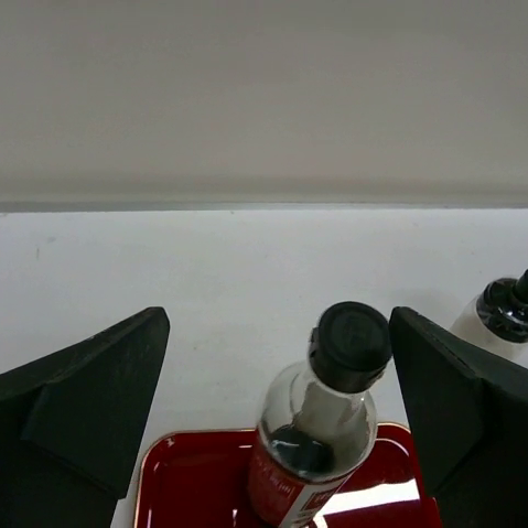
Looking at this photo, what's the depth of the red tray near (194, 472)?
a) 62.7 cm b) 35.1 cm
Answer: b) 35.1 cm
State the lateral offset of the red tray near (194, 472) with respect to the gripper tips.
a) 7.4 cm to the right b) 7.4 cm to the left
Answer: b) 7.4 cm to the left
